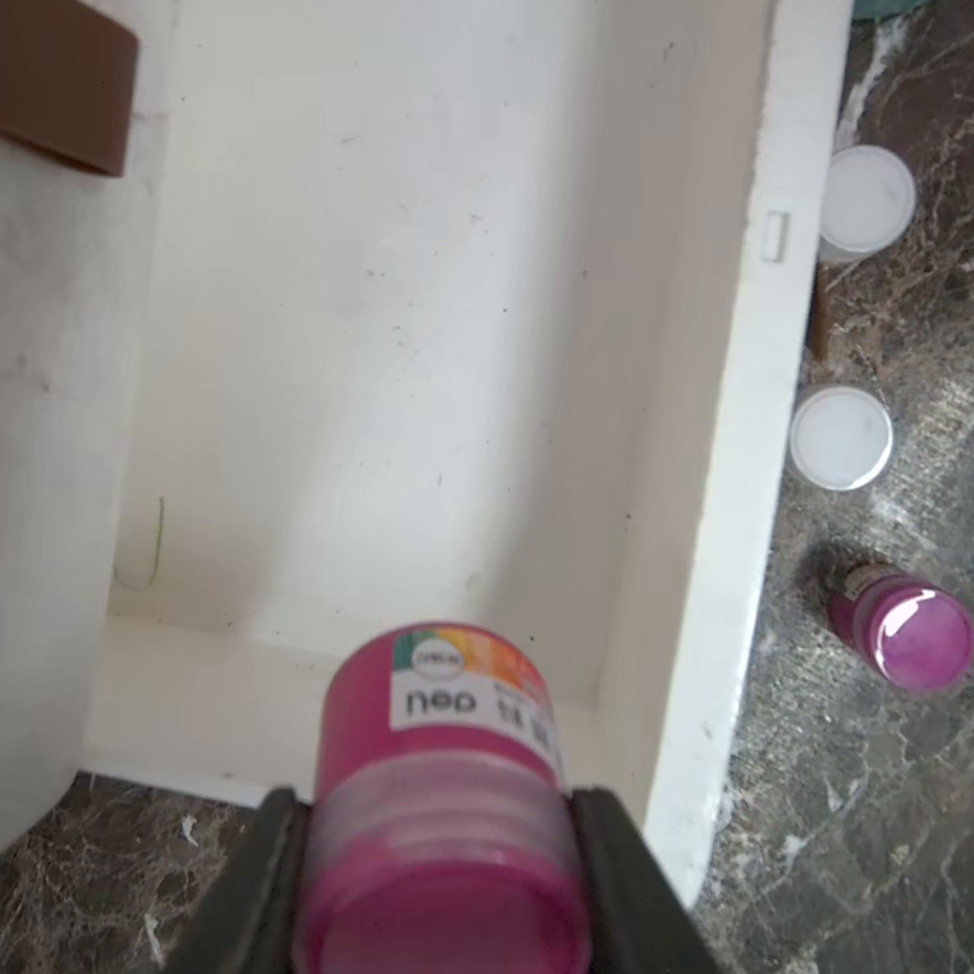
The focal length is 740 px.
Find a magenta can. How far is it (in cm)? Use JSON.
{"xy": [440, 953], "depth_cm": 7.4}
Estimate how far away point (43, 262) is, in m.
0.13
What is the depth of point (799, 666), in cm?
27.8
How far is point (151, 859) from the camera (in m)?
0.32
